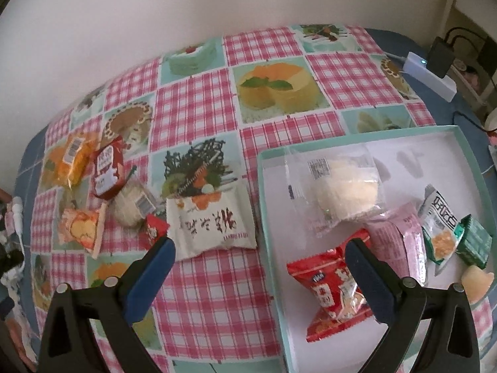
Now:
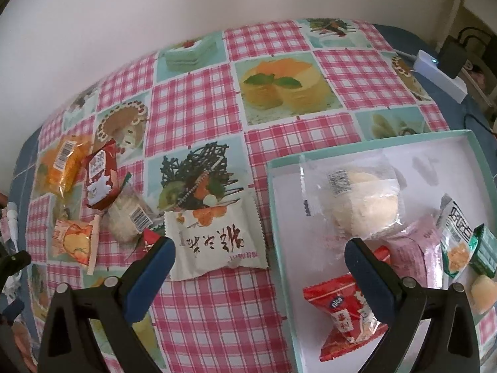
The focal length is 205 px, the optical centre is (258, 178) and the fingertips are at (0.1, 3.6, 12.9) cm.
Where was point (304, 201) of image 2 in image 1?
[288, 186]
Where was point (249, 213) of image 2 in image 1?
[241, 200]
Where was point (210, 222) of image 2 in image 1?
[207, 207]
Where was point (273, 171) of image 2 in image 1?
[263, 162]
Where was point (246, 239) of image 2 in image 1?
[238, 221]
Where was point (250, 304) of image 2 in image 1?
[240, 282]
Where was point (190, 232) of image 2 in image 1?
[188, 216]
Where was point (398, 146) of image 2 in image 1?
[381, 140]
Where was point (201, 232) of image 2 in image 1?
[198, 216]
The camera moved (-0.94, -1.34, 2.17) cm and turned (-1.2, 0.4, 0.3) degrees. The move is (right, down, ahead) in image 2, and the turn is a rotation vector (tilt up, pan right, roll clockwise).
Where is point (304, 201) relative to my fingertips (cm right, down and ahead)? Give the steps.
Match in image 1: (288, 186)
Lens distortion: small
Without the rotation = (288, 186) rotated by (1.2, -0.4, -0.3) degrees = (287, 182)
Disparity in y = 182 - 201 = -19 px
Pixels from centre = 182 - 178 = 4 px
Depth = (focal length · move down - pixels from centre · move ahead) / disparity = (205 · (-1.34) - 4 · 2.17) / (-19) = (-274.7 - 8.68) / (-19) = -283.38 / (-19) = 14.9 cm
Right of the camera = (x - centre x) · depth / focal length = (304 - 258) · 14.9 / 205 = 3.3 cm
Down from the camera = (y - centre y) · depth / focal length = (201 - 178) · 14.9 / 205 = 1.7 cm
From the fingertips = (right, down, depth) - fingertips = (3.3, 1.7, 14.9) - (0.1, 3.6, 12.9) = (3.2, -1.9, 2.0) cm
Between the fingers? no
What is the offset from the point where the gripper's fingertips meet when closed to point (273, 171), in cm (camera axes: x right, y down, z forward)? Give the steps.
Match in image 1: (263, 162)
Lens distortion: small
Without the rotation = (263, 162) rotated by (1.2, -0.4, -0.3) degrees = (261, 158)
Disparity in y = 158 - 171 = -13 px
Pixels from centre = 158 - 178 = -20 px
Depth = (focal length · move down - pixels from centre · move ahead) / disparity = (205 · (-1.34) - (-20) · 2.17) / (-13) = (-274.7 - (-43.4)) / (-13) = -231.3 / (-13) = 17.8 cm
Right of the camera = (x - centre x) · depth / focal length = (273 - 258) · 17.8 / 205 = 1.3 cm
Down from the camera = (y - centre y) · depth / focal length = (171 - 178) · 17.8 / 205 = -0.6 cm
From the fingertips = (right, down, depth) - fingertips = (1.3, -0.6, 17.8) - (0.1, 3.6, 12.9) = (1.2, -4.2, 4.9) cm
Between the fingers? no
